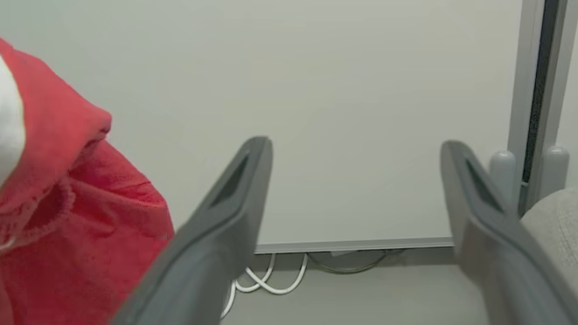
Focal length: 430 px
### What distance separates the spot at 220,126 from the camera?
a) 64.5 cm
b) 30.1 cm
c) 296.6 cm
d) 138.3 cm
a) 64.5 cm

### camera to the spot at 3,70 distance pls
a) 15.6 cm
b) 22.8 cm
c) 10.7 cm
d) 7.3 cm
a) 15.6 cm

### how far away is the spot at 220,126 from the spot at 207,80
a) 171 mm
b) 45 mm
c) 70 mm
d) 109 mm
c) 70 mm

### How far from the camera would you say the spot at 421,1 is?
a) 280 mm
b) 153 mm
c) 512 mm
c) 512 mm

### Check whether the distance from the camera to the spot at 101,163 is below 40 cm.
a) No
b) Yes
b) Yes

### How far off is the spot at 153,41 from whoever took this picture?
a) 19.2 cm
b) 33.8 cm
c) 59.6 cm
c) 59.6 cm

